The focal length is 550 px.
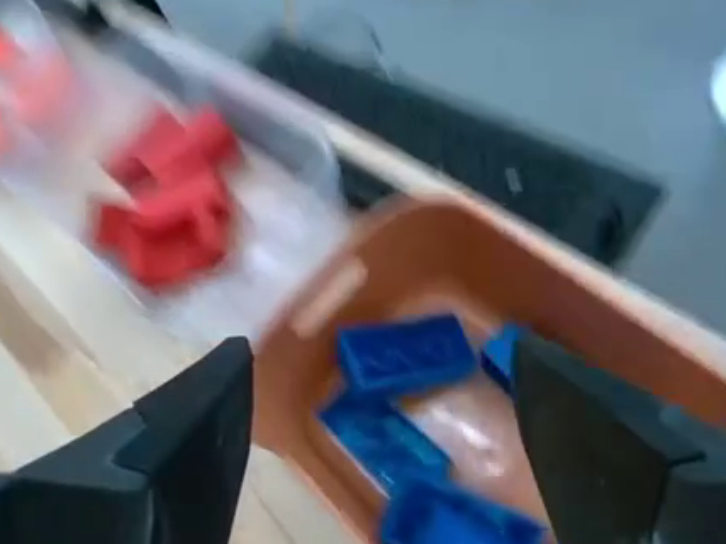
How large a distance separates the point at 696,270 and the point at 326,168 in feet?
3.31

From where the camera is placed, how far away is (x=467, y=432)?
0.28 meters

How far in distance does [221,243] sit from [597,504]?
0.29 m

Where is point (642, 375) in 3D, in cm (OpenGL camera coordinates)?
(11.9, -4.4, -24.4)

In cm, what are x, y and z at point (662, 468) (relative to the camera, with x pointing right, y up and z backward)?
(3.4, -2.2, -6.4)

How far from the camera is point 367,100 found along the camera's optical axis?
71.5 centimetres

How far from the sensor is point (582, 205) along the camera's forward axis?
1.960ft

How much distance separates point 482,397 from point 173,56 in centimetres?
33.1

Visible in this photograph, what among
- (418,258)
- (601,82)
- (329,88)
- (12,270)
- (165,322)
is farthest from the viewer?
(601,82)

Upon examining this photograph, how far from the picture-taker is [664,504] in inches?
2.54

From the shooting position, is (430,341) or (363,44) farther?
(363,44)

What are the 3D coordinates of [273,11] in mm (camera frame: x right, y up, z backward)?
(-276, 803, -1666)

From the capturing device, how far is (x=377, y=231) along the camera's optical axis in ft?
0.83

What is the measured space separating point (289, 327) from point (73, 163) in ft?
0.91

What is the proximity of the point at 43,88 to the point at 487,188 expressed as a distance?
0.45 metres

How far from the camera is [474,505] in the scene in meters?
0.23

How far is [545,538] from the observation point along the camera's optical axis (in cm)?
24.3

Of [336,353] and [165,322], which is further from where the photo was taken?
[165,322]

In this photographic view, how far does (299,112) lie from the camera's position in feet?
1.12

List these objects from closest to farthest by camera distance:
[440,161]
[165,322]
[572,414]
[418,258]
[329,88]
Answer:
[572,414] < [418,258] < [165,322] < [440,161] < [329,88]

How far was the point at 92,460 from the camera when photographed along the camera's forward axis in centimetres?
5.9

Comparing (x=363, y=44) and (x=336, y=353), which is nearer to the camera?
(x=336, y=353)

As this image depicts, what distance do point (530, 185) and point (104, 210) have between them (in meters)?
0.45
